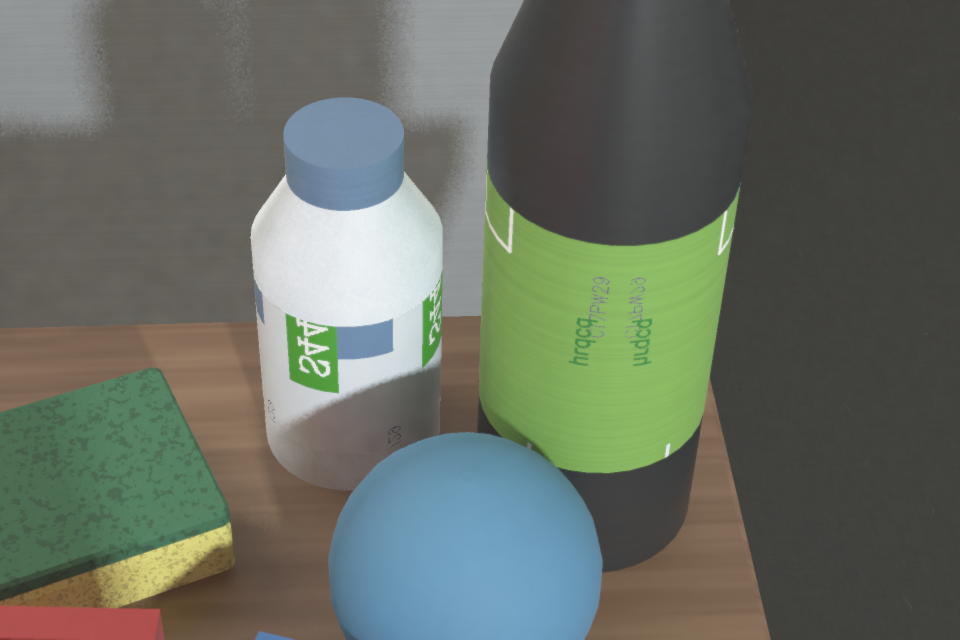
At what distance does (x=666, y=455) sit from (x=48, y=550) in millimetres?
158

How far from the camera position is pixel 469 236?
0.938 metres

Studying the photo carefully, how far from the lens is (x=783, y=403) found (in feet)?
5.964

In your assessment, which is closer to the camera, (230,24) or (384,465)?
(384,465)

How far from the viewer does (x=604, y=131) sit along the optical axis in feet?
1.229

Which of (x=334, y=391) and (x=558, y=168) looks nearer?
(x=558, y=168)

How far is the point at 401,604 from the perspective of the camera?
0.398m

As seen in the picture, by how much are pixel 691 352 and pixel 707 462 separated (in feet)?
0.272

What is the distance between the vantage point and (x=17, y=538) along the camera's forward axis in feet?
1.452

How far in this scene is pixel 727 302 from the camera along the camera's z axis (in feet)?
6.336

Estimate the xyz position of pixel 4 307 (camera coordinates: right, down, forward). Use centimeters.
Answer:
(-25.8, -0.7, 95.0)

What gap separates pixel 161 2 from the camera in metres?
0.828

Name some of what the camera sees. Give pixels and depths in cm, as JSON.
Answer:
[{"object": "bottle", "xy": [347, 296], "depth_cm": 44.1}]

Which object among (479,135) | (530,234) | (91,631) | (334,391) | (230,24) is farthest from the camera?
(479,135)

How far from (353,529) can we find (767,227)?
166.6cm

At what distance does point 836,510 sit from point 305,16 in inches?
40.50

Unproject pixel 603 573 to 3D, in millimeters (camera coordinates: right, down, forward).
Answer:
(33, 68, 471)

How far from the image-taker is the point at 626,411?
42.9 centimetres
